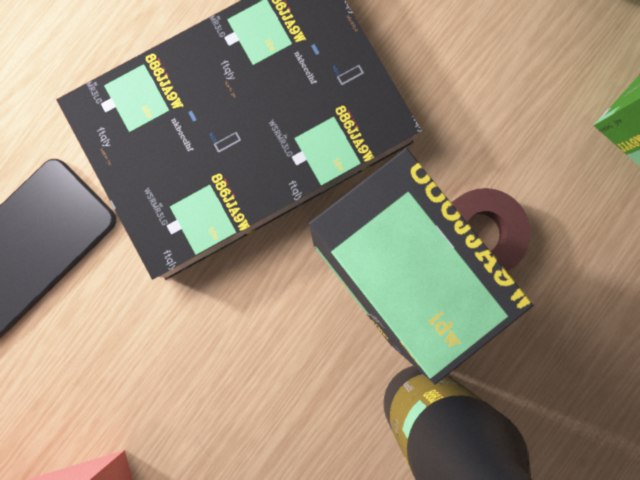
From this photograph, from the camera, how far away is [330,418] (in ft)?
1.364

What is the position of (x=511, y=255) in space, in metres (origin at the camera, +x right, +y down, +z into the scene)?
(0.144, 0.012, 0.406)

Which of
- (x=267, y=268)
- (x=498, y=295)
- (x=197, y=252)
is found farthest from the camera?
(x=267, y=268)

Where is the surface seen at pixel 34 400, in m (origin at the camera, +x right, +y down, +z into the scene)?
(-0.221, 0.124, 0.418)

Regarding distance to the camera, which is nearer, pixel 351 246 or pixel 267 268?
pixel 351 246

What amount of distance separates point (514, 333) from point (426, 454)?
0.183 m

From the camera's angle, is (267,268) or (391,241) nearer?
(391,241)

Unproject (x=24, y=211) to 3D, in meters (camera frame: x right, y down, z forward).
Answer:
(-0.230, -0.022, 0.421)

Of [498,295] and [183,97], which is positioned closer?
[498,295]

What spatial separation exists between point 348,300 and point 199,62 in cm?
21.3

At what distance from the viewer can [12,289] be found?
416mm

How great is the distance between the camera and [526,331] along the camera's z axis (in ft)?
1.380

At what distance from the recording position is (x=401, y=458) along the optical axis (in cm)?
41.3

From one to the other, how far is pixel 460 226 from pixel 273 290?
0.200 m

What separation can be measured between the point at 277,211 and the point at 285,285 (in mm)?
60

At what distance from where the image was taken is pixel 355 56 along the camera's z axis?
0.403 meters

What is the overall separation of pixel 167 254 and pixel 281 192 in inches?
3.71

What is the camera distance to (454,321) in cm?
25.6

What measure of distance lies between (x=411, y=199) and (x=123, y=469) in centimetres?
30.5

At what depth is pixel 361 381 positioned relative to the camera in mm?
418

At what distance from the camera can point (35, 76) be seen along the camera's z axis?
1.438 feet

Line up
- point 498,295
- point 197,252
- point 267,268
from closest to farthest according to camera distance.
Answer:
point 498,295
point 197,252
point 267,268

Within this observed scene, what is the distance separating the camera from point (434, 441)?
0.269 meters
